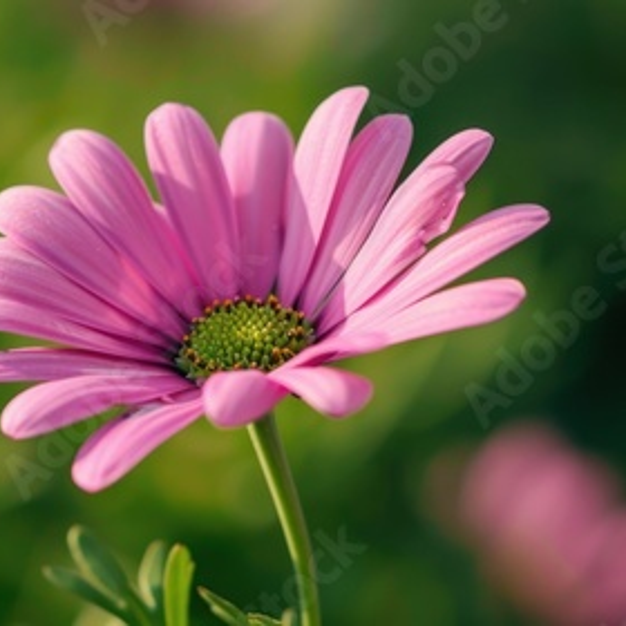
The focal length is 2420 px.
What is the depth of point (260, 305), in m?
0.260
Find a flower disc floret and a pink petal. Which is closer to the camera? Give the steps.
Flower disc floret: pixel (242, 336), depth ≈ 25.7 cm
Pink petal: pixel (39, 327), depth ≈ 23.3 cm
Compare the depths: 23.3 < 25.7
Closer: pink petal
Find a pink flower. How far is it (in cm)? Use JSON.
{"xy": [224, 276], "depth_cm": 25.9}
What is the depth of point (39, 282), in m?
0.239
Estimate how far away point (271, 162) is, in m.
0.252
